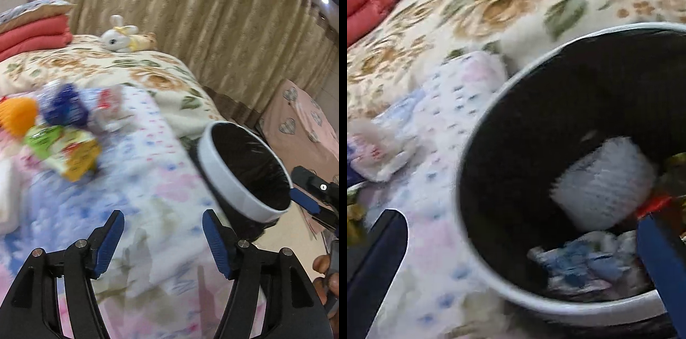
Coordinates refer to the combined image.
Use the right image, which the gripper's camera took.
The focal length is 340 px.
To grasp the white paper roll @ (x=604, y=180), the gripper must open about 8.2 centimeters.
